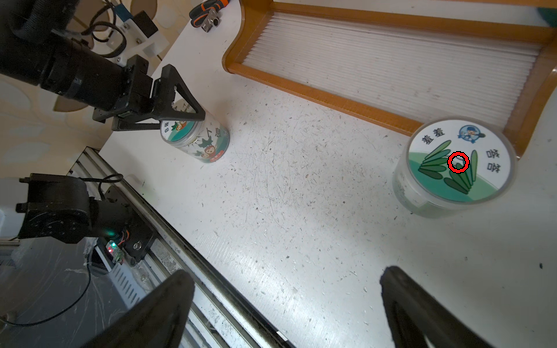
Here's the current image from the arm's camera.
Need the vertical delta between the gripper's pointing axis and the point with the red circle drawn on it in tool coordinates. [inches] up: 0.6
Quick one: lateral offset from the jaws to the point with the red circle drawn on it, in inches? right: 6.3
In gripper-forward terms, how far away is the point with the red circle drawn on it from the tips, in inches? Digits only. 4.0
